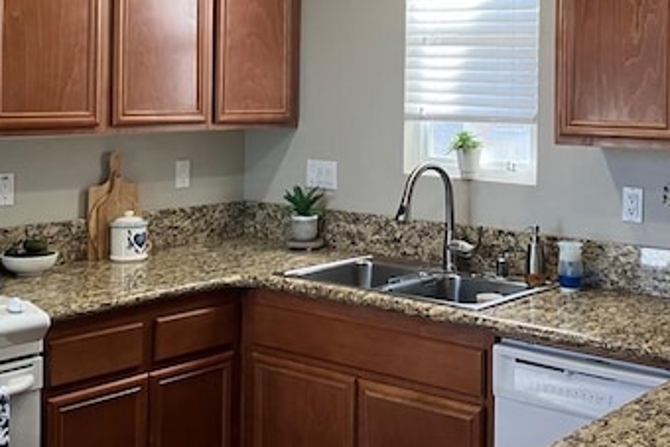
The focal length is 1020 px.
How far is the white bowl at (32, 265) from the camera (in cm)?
332.4
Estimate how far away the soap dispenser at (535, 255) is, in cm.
331.8
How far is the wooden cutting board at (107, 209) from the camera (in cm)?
371.3
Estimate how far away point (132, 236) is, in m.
3.629
